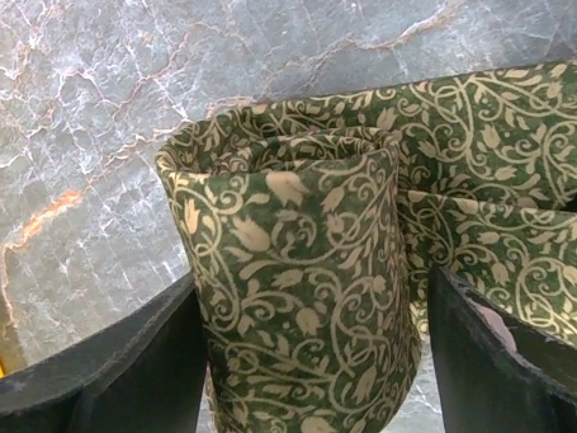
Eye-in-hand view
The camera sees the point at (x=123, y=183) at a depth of 222 millimetres.
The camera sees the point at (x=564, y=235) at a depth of 126 millimetres.
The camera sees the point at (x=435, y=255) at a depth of 148 millimetres.
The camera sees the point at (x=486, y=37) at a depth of 135 millimetres.
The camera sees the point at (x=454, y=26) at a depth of 138 millimetres.
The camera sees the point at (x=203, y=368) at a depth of 134 millimetres.
